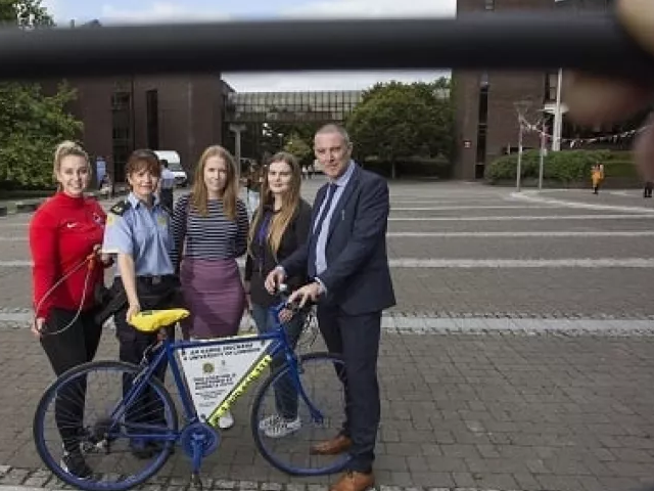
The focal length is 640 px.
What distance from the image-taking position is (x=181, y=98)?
46.0 metres

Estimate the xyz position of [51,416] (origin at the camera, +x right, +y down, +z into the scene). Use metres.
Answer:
(-1.56, 0.97, 3.41)

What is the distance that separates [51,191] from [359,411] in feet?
95.7

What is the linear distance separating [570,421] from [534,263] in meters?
6.63

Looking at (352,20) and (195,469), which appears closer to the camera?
(352,20)

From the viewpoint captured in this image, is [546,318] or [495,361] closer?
[495,361]

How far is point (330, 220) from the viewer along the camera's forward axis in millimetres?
3603

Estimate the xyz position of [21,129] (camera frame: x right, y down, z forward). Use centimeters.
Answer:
(-1197, -457, 2407)

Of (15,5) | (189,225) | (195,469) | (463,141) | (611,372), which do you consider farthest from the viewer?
(463,141)

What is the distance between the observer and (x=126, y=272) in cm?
357

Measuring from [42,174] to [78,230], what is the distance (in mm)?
22811

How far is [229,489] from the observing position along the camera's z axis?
11.1 ft

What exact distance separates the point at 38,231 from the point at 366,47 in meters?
3.30

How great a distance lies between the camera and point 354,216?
3505 mm

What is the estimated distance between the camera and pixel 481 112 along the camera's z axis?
50.1 m

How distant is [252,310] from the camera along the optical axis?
464 centimetres

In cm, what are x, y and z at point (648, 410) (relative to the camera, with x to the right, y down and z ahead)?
(220, 115, 466)

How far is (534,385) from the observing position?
5.12 meters

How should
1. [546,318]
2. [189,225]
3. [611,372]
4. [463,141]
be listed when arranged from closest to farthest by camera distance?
1. [189,225]
2. [611,372]
3. [546,318]
4. [463,141]

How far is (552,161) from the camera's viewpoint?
39710mm

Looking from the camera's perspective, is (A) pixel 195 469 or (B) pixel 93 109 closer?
(A) pixel 195 469

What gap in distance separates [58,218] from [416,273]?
22.9 feet

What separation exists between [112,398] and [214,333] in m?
0.74
